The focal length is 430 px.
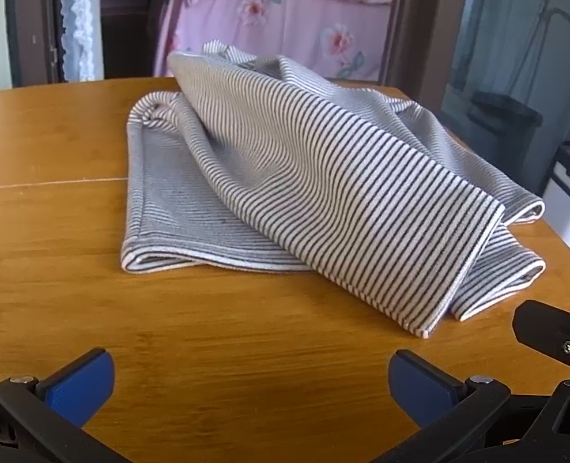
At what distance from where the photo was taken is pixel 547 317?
142mm

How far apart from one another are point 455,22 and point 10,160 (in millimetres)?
869

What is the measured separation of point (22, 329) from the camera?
187 mm

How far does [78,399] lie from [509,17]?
184.3 centimetres

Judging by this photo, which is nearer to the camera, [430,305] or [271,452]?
[271,452]

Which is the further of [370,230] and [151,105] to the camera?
[151,105]

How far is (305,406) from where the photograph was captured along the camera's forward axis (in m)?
0.18

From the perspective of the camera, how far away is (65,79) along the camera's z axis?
2.823 feet

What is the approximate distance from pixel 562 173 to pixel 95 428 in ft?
3.95

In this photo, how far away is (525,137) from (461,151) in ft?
3.52

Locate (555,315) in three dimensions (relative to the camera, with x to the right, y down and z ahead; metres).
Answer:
(0.103, 0.030, 0.139)

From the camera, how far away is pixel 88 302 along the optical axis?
210 millimetres

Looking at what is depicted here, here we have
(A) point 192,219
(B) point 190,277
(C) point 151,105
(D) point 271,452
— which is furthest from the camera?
(C) point 151,105

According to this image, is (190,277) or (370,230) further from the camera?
(190,277)

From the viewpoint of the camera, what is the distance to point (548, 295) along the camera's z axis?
10.36 inches

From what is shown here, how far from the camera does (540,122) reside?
1.24 m

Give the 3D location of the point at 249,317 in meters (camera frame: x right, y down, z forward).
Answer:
(-0.018, 0.044, 0.216)

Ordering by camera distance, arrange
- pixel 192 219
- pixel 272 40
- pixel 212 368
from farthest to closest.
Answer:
pixel 272 40, pixel 192 219, pixel 212 368

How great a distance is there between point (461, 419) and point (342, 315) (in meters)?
0.15

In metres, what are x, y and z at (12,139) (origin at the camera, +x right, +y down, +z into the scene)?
(-0.264, -0.093, 0.359)

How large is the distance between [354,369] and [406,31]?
863 mm

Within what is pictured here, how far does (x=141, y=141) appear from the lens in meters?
0.34

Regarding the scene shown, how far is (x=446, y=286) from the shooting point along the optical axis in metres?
0.20
